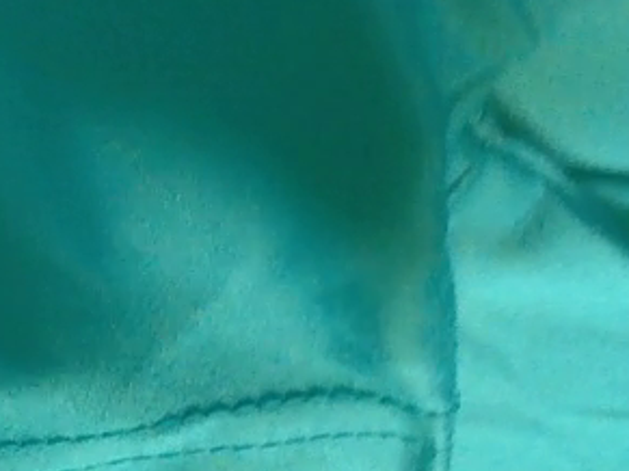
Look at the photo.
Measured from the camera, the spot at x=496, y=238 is 13.7 cm away.
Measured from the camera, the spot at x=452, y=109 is 12.1 cm away.
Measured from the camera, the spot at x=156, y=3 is 10.5 cm away.
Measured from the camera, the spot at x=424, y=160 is 12.0 cm away.
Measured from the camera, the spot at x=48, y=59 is 10.6 cm away.
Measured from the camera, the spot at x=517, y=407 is 15.7 cm away.
